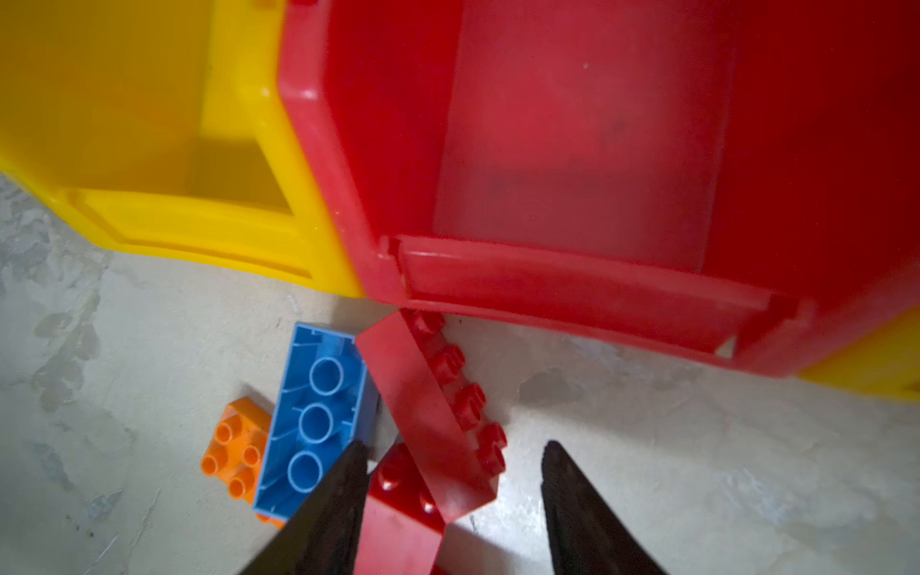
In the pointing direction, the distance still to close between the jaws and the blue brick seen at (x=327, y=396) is 3.1 cm.
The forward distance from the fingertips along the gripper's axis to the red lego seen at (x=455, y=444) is 1.1 cm.
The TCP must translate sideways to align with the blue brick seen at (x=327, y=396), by 4.7 cm left.
